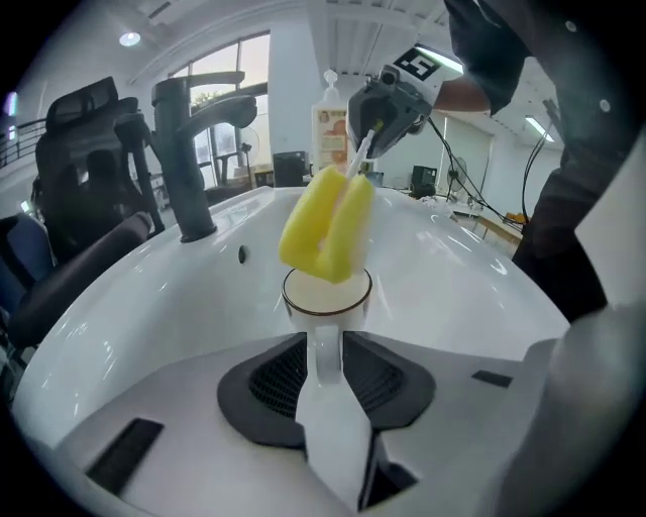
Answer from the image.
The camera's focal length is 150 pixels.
(1) Is the spot at pixel x=256, y=146 further away from the camera than the spot at pixel x=373, y=149?
1. No 2. Yes
Solution: 2
(2) How far from the spot at pixel x=205, y=150 is the spot at pixel x=426, y=180?
1. 8.2 m 2. 5.5 m
Solution: 2
(3) Is the spot at pixel x=384, y=180 more distant from the camera than 1 m?
1. Yes 2. No
Solution: 1
(4) In this picture, how far from the camera is the spot at pixel x=212, y=149?
1. 4.1 m 2. 2.9 m
Solution: 2
